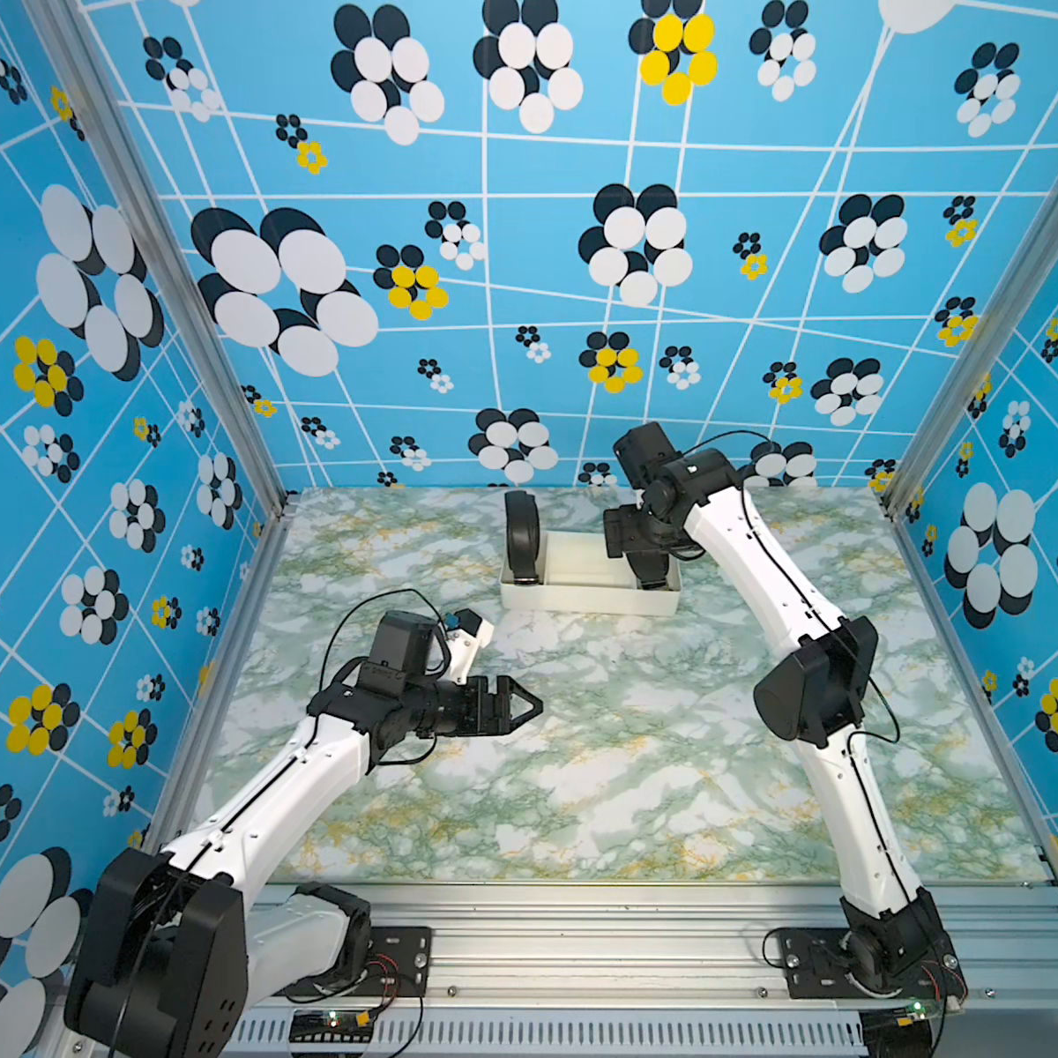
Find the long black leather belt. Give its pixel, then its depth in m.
(524, 519), 0.970 m
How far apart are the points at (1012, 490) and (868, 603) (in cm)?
26.4
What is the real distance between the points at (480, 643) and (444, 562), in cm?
38.4
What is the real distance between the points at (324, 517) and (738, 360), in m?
0.78
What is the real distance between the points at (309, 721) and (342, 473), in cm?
74.6
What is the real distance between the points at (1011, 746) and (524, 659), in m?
0.74
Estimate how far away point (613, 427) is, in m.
1.16
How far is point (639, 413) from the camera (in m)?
1.13
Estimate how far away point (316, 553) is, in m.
1.15
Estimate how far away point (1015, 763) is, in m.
0.95
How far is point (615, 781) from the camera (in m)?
0.90
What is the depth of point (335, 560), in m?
1.15
